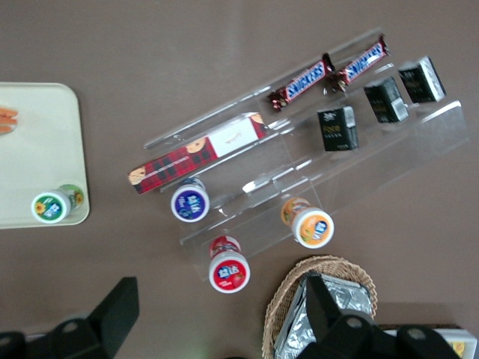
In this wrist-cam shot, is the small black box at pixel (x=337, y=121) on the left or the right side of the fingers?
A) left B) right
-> B
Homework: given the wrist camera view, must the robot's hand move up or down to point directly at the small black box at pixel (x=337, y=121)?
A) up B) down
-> A
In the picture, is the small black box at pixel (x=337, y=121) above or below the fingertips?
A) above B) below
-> A
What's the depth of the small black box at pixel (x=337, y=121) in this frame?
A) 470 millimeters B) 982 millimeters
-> A
